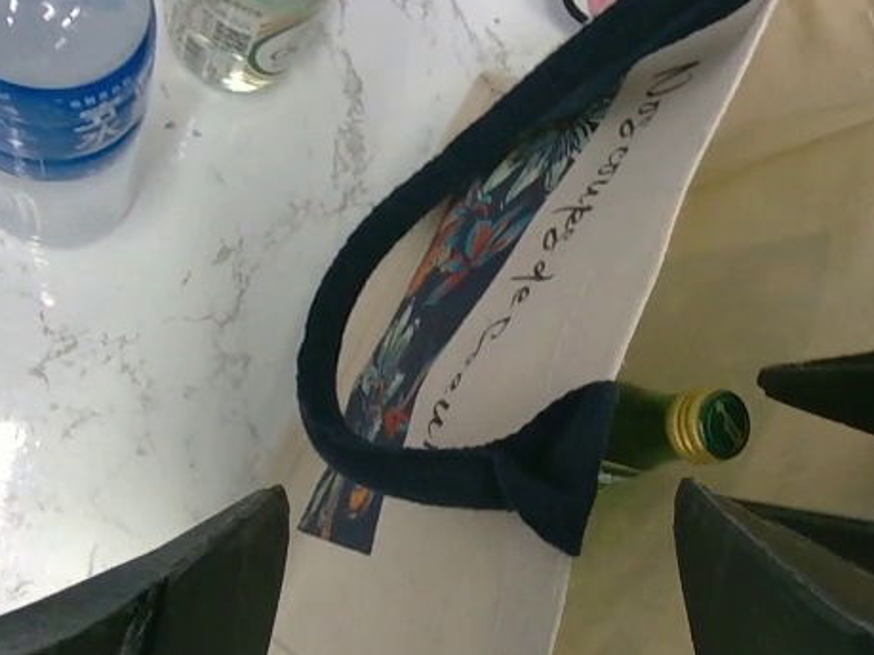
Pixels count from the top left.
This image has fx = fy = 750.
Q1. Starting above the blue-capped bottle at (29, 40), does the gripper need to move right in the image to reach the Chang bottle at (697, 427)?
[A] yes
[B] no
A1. [A] yes

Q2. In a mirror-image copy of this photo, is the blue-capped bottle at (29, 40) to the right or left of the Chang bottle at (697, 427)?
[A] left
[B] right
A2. [B] right

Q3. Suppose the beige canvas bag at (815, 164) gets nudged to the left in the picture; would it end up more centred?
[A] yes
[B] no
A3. [A] yes

